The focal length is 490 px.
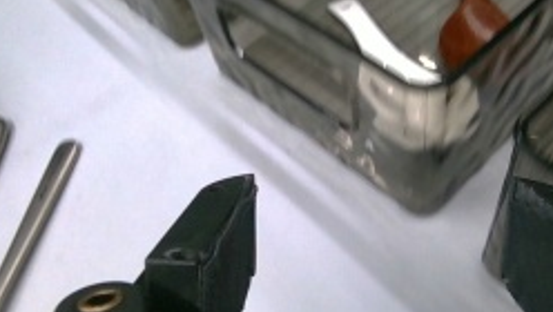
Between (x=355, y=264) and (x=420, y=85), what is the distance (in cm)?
8.2

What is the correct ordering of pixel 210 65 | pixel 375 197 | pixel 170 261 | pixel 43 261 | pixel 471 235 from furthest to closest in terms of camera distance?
pixel 210 65 → pixel 43 261 → pixel 375 197 → pixel 471 235 → pixel 170 261

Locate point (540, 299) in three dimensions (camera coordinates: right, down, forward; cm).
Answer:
(4.7, 2.6, 8.1)

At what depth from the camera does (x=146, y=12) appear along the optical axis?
1.000ft

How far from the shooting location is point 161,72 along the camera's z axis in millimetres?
288

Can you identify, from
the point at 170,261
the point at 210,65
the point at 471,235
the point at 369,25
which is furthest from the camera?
the point at 210,65

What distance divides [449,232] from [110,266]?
144 mm

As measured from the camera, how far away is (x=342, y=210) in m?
0.20

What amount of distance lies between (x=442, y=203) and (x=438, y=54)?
0.300ft

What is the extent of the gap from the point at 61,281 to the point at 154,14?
0.516 ft

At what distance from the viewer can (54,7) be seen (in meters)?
0.36

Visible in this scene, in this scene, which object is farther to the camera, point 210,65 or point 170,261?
point 210,65

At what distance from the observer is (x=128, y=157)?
25.3 cm

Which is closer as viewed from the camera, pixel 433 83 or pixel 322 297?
pixel 433 83

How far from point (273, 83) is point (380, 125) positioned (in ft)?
0.22

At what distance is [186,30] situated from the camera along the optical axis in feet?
0.95

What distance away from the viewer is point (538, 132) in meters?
0.13

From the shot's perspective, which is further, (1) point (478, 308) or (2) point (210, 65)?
(2) point (210, 65)

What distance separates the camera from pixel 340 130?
0.20 metres

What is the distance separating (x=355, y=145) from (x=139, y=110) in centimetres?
13.2

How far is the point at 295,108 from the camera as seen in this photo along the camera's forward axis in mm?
219

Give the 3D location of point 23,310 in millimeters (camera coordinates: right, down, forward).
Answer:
(-105, 65, 212)

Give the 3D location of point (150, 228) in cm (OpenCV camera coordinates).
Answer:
(-5.5, 3.2, 22.2)
